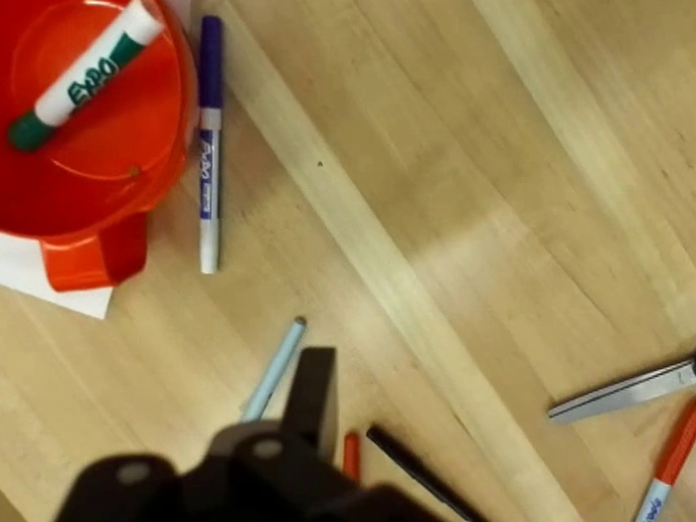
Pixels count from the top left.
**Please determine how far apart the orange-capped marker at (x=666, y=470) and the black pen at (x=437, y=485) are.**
0.133 meters

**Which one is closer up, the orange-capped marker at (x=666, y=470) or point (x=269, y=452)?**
Point (x=269, y=452)

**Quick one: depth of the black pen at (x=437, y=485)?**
0.428 meters

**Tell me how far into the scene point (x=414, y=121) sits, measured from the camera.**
0.396 meters

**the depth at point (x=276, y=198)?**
0.411 meters

